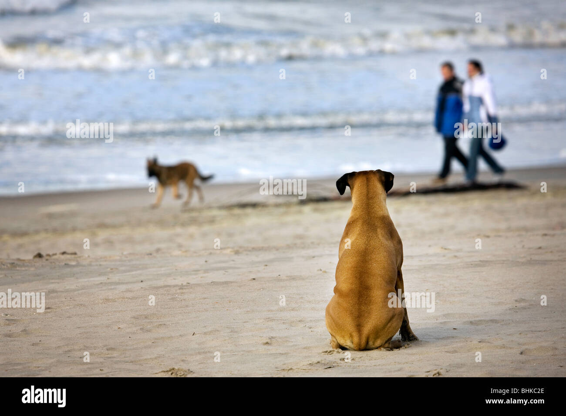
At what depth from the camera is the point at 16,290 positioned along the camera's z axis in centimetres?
642

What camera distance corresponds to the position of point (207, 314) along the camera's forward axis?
221 inches

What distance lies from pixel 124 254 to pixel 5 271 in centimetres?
160

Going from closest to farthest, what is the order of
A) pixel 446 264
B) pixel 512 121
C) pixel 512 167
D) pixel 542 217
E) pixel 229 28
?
1. pixel 446 264
2. pixel 542 217
3. pixel 512 167
4. pixel 512 121
5. pixel 229 28

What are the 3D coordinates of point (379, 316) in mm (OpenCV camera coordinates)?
(643, 725, 4449)

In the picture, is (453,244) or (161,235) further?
(161,235)

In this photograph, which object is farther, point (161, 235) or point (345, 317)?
point (161, 235)

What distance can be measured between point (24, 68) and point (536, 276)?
26.2 metres

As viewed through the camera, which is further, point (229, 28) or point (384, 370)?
point (229, 28)

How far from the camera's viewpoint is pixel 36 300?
6133mm

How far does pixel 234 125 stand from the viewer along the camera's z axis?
22.1m

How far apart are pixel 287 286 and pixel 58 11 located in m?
30.9

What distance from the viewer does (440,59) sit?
101ft

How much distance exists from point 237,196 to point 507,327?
9.26 m

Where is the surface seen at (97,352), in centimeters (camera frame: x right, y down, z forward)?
(-132, 102, 471)

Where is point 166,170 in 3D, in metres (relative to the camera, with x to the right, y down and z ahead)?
(-2.48, -0.80, 14.19)

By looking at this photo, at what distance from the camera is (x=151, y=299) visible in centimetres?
609

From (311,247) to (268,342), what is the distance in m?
3.80

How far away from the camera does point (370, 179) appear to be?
4996 millimetres

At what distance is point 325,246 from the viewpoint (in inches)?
338

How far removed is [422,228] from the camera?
9805 millimetres

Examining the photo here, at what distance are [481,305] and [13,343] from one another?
3.76 metres
